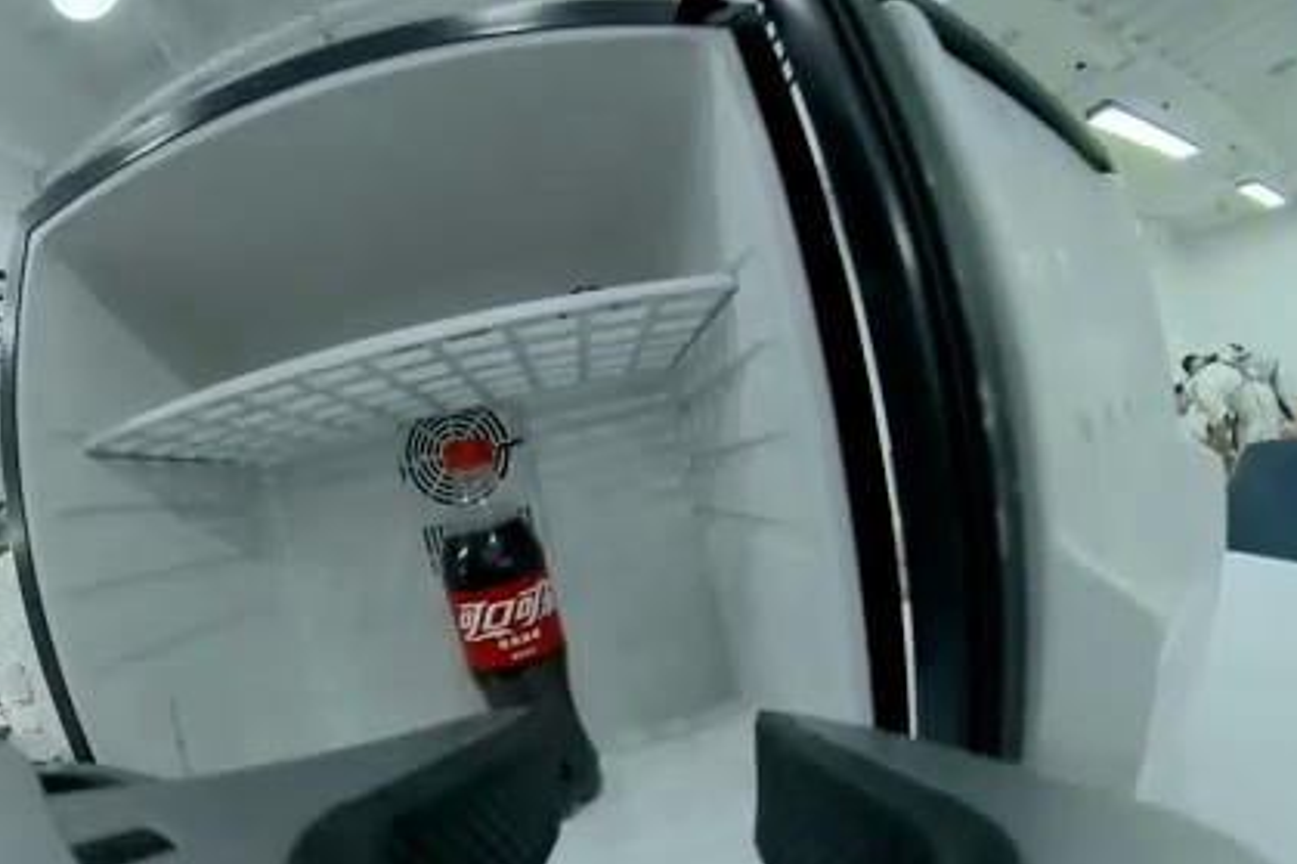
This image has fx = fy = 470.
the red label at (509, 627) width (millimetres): 54
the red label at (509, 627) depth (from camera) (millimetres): 246
